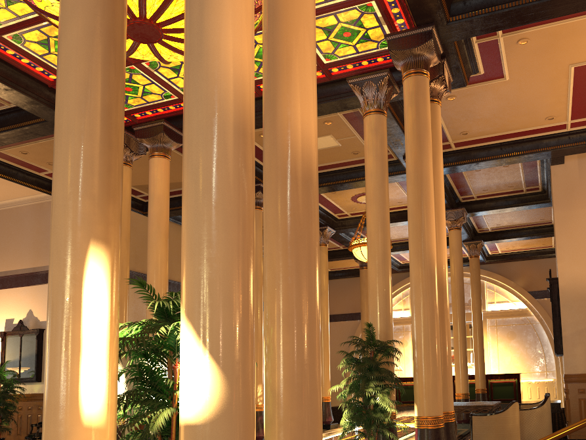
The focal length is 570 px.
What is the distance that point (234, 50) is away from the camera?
2.96 m

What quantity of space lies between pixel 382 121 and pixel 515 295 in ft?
52.7

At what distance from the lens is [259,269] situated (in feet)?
42.8

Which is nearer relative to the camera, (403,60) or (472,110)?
(403,60)

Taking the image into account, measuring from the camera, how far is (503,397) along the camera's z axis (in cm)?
1893

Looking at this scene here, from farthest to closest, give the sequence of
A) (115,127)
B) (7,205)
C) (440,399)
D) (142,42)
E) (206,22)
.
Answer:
(7,205) → (142,42) → (440,399) → (115,127) → (206,22)

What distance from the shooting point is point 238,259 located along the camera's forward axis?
2.70m

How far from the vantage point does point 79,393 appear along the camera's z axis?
9.32 ft

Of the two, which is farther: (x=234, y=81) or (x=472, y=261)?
(x=472, y=261)

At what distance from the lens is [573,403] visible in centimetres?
1093

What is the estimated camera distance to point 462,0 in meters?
7.60

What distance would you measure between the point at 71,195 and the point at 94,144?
0.97 ft

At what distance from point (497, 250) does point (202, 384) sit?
21120 mm

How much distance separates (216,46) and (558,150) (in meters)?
10.4

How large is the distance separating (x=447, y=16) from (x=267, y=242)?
17.4 ft

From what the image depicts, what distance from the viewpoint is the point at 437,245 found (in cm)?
789

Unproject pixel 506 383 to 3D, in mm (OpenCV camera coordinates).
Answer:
(7616, 5691, 19005)

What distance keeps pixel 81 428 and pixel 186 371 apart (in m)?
0.68

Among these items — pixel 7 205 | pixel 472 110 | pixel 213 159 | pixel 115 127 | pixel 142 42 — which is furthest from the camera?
pixel 7 205

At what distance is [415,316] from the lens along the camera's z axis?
696cm

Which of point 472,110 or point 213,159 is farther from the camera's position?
point 472,110

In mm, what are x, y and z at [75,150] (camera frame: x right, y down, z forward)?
(-1125, -344, 3178)

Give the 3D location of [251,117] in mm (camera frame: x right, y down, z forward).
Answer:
(-207, -494, 2970)
